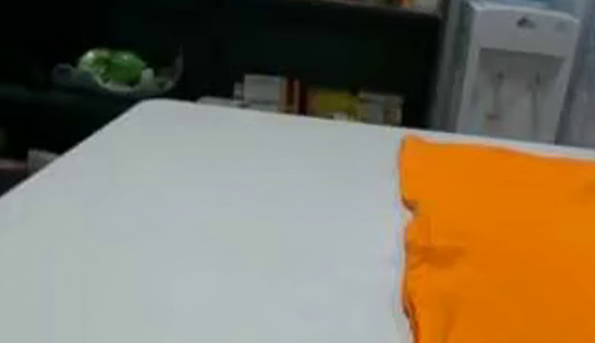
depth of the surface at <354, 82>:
82.0 in.
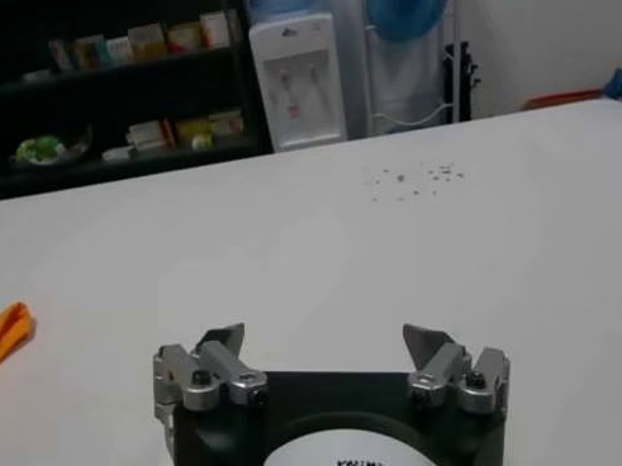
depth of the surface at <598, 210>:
15.8 in.
